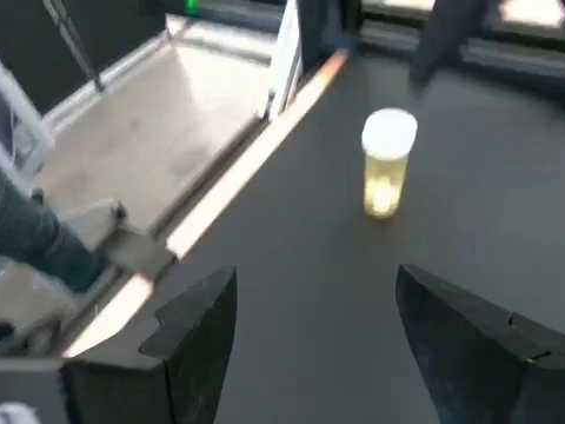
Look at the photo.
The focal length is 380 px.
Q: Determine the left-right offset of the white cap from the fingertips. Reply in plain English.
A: 1.9 in right, roughly.
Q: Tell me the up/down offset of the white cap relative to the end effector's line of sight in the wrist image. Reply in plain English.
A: Move 1.0 in up.
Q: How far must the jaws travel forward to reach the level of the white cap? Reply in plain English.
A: The white cap: 4.2 in.
